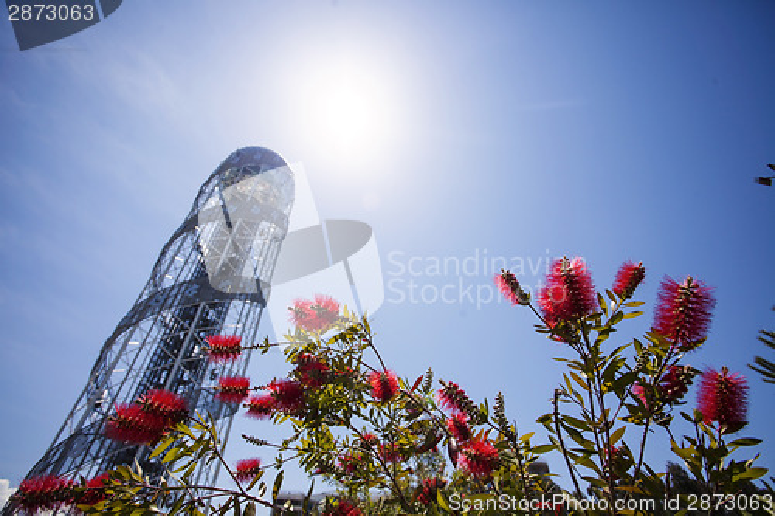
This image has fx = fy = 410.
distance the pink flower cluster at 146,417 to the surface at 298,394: 195 millimetres.
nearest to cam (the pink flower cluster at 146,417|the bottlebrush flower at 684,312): The bottlebrush flower.
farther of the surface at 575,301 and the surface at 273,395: The surface at 273,395.
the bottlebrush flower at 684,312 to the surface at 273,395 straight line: 531 millimetres.
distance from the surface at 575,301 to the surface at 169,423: 521 millimetres.
